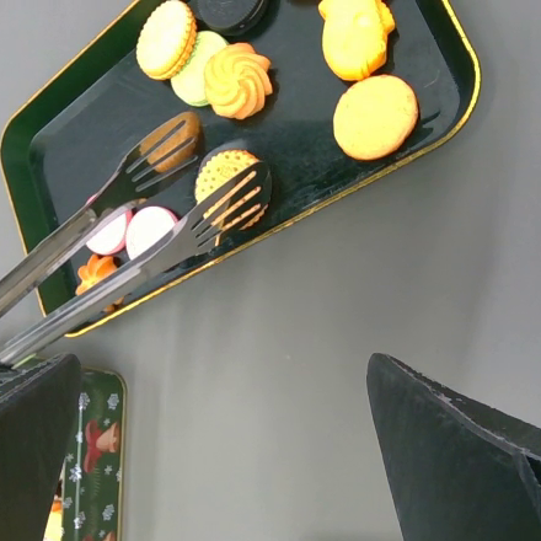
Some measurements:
Prompt: Which is farther from the gripper's fingertips, the round orange cookie at pixel (375, 116) or the ridged orange cookie at pixel (165, 46)?
Response: The ridged orange cookie.

Prompt: quick one: does the round orange cookie at pixel (375, 116) move right or left to get to the orange patterned cookie at pixel (239, 85)?
Response: Left.

